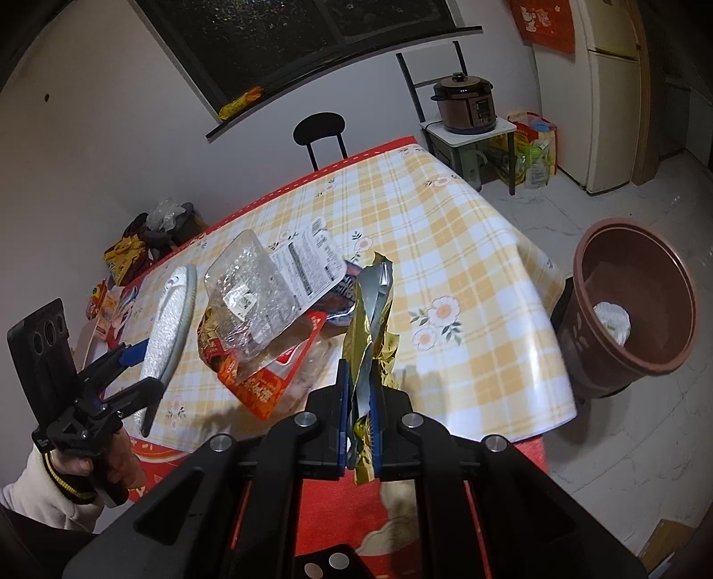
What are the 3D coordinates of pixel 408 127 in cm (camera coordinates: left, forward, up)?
(-29.5, 127.5, 92.7)

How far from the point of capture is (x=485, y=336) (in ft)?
0.821

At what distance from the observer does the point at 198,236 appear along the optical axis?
77.1 cm

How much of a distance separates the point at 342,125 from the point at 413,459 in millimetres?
1102

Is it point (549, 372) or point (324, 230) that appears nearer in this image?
point (549, 372)

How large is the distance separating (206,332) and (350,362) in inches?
12.24

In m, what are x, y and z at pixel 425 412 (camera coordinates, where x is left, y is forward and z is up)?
(-0.070, 0.248, -0.115)

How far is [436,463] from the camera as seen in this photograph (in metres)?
0.058

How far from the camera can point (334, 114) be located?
881 millimetres

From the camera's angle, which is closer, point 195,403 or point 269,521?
point 269,521

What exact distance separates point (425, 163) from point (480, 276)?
284 mm

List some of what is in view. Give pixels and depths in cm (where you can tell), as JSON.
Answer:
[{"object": "brown bin", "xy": [633, 303]}, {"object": "gold foil wrapper", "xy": [371, 320], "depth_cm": 11.5}]

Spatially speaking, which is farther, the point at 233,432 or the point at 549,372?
the point at 233,432

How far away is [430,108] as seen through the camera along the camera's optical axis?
119.5 centimetres

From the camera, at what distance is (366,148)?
134.4 cm

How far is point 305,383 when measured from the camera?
0.321m

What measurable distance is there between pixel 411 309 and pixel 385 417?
0.811ft

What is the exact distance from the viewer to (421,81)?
106.8 cm
